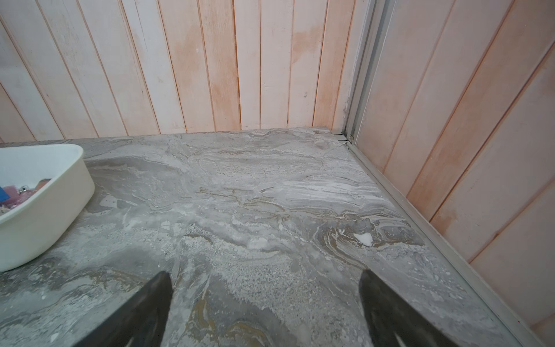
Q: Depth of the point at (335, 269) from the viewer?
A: About 21.0 cm.
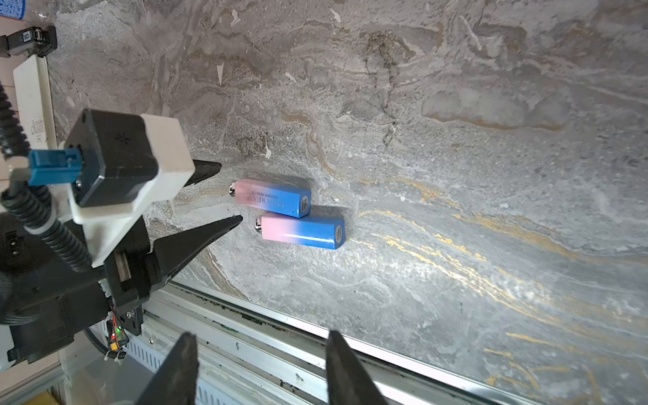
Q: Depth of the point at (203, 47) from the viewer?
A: About 28.9 cm.
